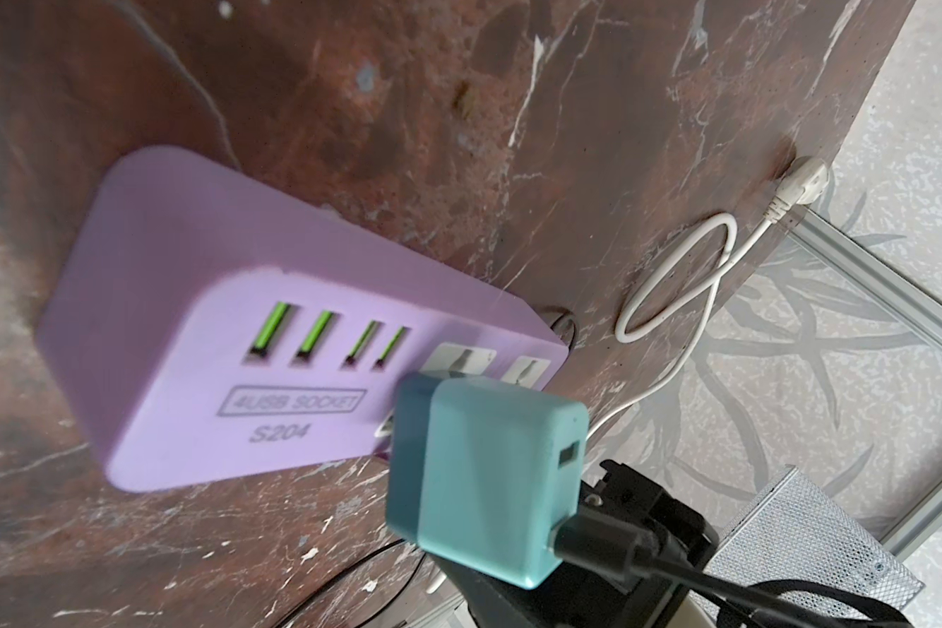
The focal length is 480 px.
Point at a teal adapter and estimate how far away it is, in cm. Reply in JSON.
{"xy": [486, 460], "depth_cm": 12.0}
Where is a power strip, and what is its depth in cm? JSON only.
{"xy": [236, 328], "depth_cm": 7.6}
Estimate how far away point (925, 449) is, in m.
0.651
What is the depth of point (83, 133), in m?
0.072
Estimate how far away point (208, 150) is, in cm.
8.5
